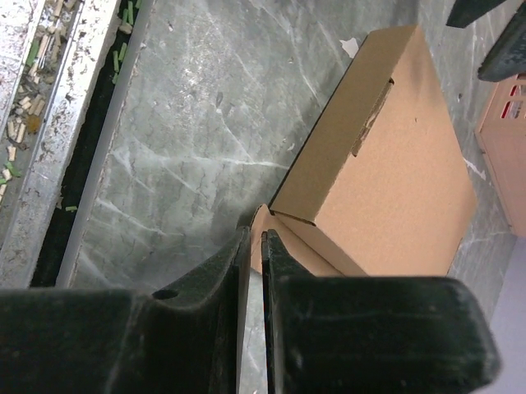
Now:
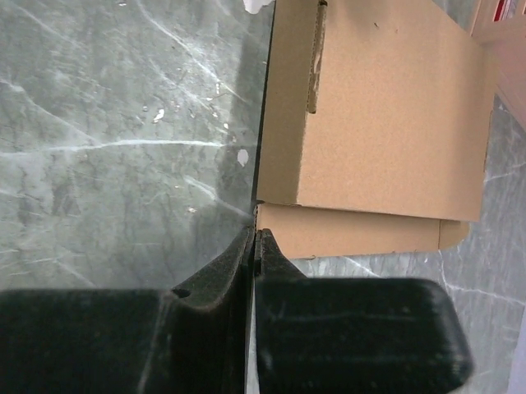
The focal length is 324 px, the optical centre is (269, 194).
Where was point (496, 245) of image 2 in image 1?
hidden
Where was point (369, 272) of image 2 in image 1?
hidden
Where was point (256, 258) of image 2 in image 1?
on the gripper
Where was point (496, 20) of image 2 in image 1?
[502, 116]
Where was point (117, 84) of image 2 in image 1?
[273, 119]
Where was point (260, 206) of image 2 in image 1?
moved
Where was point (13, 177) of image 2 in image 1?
[197, 176]
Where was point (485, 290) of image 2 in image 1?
hidden
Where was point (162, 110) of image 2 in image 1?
[293, 143]
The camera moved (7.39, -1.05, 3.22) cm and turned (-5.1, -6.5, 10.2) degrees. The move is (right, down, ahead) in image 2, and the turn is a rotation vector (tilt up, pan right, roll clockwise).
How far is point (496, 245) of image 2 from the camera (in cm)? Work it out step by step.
Same point in image 1: hidden, so can't triangulate
Depth by eye ≈ 40.8 cm
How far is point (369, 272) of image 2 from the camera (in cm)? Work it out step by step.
Same point in image 1: hidden, so can't triangulate
Depth by eye ≈ 25.2 cm
